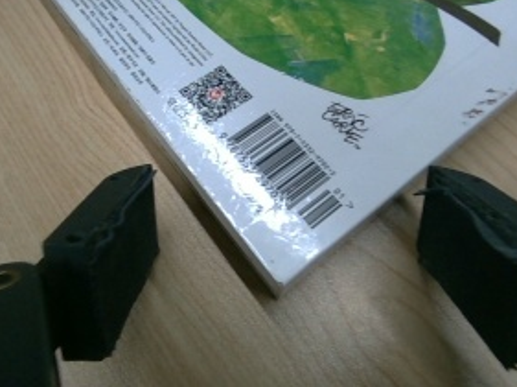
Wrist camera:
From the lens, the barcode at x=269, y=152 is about 0.10 m away.
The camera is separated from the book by 0.12 m.
